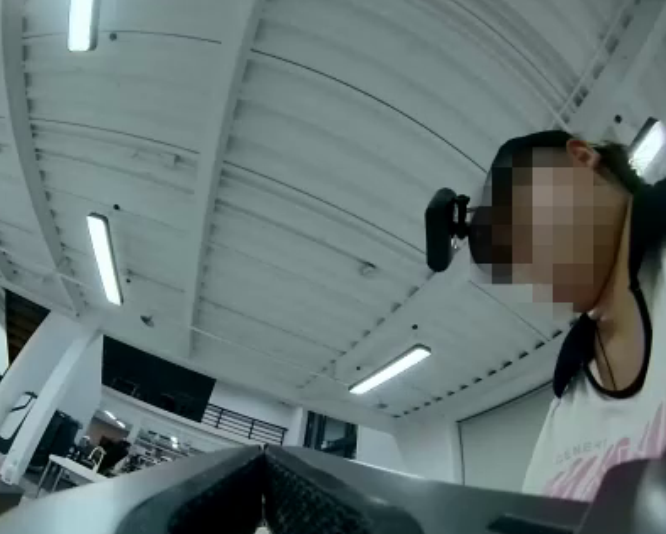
What's the 3D distance the spot at pixel (54, 286) to the spot at pixel (474, 479)?
[A] 6.5 meters [B] 3.6 meters [C] 11.9 meters [D] 1.9 meters
Answer:
[A] 6.5 meters
What is the depth value of the spot at pixel (54, 286)?
[A] 5.3 meters [B] 1.5 meters [C] 2.3 meters [D] 3.5 meters
Answer:
[C] 2.3 meters
Where along the depth axis is the spot at pixel (24, 298), counting from the camera?
[A] 3.3 meters [B] 2.3 meters
Answer:
[B] 2.3 meters
